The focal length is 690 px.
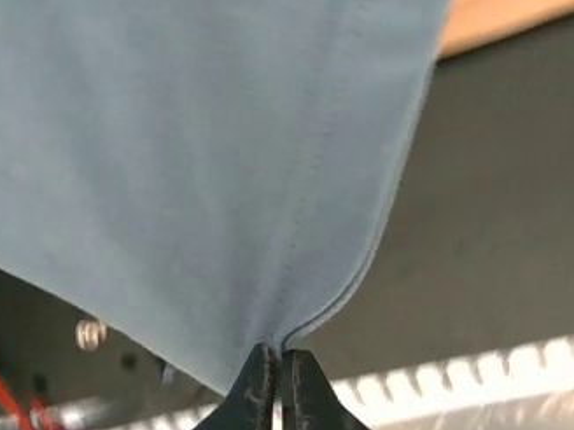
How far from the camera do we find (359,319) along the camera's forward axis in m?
0.23

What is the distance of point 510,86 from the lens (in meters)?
0.19

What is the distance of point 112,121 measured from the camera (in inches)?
7.99

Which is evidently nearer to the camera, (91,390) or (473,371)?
(473,371)

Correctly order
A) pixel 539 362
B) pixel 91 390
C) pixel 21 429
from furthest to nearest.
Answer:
pixel 21 429 > pixel 91 390 > pixel 539 362

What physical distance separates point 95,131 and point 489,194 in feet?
0.38

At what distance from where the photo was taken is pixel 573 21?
0.18m

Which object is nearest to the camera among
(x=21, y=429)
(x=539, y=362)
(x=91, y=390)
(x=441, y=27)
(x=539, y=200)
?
(x=441, y=27)

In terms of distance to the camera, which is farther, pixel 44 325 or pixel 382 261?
pixel 44 325

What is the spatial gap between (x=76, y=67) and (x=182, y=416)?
0.14 meters

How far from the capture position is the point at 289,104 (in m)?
0.19

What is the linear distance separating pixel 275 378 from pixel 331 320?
9.6cm

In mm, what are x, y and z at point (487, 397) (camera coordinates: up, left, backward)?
(-66, -73, -243)

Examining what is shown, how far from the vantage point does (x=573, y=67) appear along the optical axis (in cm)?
18.1

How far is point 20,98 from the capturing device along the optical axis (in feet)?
0.67

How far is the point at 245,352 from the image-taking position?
0.17 meters

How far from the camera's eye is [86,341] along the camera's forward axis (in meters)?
0.25

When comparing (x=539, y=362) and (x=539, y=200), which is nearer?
(x=539, y=200)

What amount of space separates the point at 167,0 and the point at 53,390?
0.16 m

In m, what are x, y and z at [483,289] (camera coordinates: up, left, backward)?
(-0.024, -0.063, -0.218)

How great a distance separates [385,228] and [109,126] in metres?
0.09

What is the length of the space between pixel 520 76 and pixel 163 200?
0.11 meters

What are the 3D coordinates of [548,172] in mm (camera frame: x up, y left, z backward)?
(12, -74, -196)
